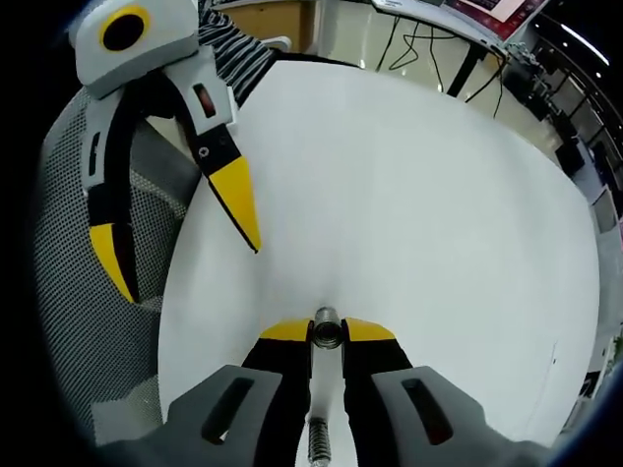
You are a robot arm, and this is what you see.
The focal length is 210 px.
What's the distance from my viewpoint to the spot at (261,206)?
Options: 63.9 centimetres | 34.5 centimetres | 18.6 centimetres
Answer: 18.6 centimetres
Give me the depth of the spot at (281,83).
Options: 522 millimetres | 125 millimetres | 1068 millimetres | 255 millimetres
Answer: 255 millimetres
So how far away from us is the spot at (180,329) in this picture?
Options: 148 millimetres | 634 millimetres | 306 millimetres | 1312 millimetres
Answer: 148 millimetres
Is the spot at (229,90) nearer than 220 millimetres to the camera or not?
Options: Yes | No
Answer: Yes
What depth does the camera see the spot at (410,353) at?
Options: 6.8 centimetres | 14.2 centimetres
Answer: 14.2 centimetres
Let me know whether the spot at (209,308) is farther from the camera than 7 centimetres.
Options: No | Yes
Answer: Yes
